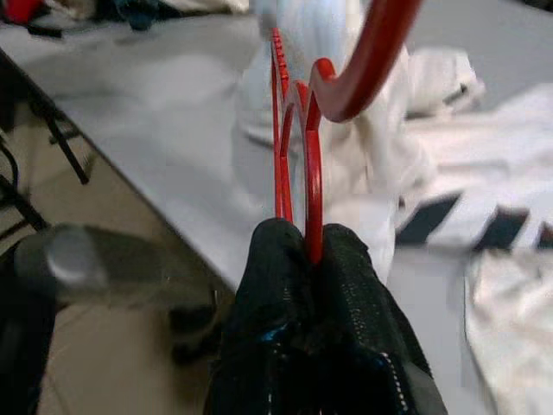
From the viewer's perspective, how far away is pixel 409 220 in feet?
0.90

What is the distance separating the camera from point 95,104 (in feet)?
1.32

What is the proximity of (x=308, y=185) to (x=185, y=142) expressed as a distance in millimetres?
309

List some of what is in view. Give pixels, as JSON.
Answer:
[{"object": "hanger", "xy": [313, 165]}]

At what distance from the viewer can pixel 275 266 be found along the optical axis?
0.224 ft

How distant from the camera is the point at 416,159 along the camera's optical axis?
287 millimetres

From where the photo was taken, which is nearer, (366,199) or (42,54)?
(366,199)

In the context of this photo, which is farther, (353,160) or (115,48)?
(115,48)

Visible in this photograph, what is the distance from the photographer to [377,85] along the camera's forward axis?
0.06m

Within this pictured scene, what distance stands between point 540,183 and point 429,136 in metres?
0.10

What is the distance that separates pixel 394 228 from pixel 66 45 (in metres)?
0.50

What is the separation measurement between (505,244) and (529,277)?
0.03 m

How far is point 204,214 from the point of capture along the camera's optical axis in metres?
0.31

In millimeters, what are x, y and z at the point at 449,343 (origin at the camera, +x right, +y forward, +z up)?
(120, 241, -94)

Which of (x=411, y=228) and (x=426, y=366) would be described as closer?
(x=426, y=366)

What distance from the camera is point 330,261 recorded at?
0.240ft

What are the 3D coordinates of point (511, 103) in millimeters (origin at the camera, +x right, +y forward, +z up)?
(278, 409, 122)

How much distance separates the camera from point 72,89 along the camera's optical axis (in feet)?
1.38
